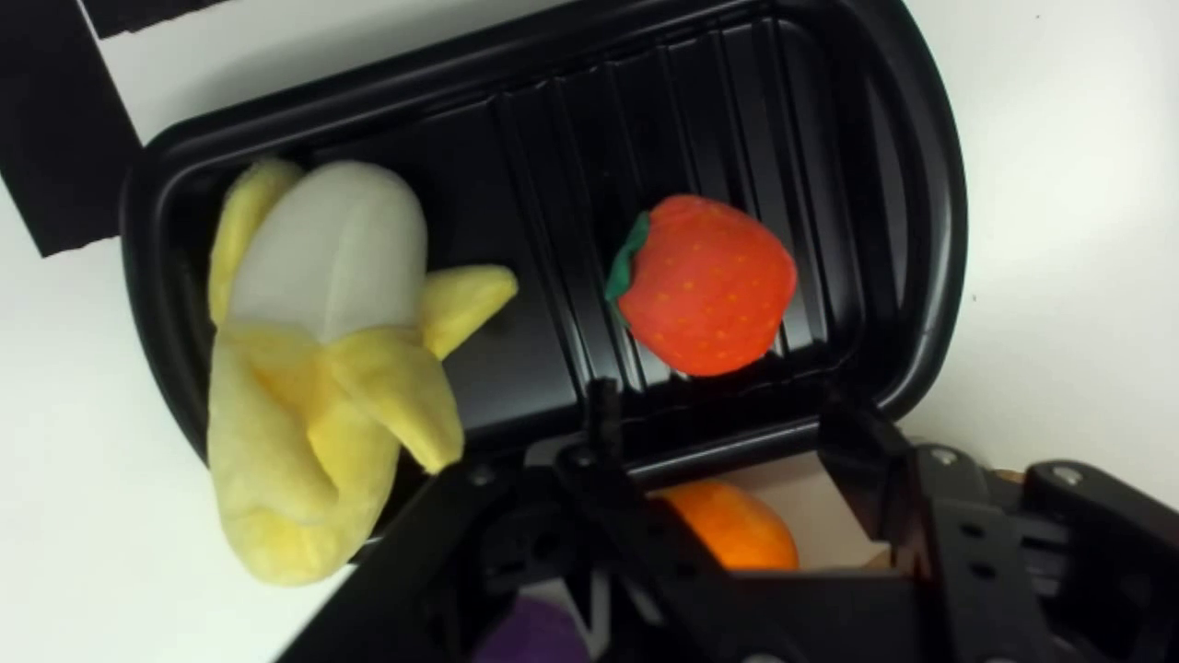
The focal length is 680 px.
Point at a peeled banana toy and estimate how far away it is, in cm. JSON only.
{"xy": [342, 323], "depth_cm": 19.2}
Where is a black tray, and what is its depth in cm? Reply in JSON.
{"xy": [600, 107], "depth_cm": 21.7}
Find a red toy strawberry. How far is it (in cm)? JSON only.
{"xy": [702, 274], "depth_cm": 18.7}
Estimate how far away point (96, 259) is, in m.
0.24
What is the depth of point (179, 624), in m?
0.28
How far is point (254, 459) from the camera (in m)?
0.17
